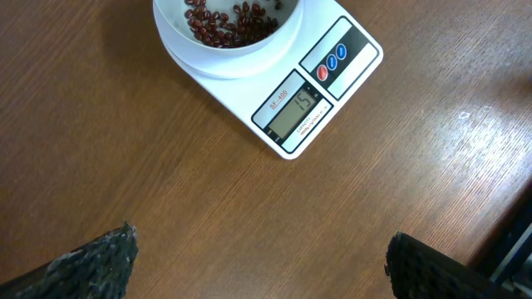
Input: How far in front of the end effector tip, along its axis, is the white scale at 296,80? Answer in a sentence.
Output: The fingertips would draw even with the white scale at 296,80 after a forward move of 20.3 cm.
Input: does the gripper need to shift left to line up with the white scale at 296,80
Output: No.
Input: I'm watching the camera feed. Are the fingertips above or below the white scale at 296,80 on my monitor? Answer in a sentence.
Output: The fingertips appear below the white scale at 296,80 in the shot.
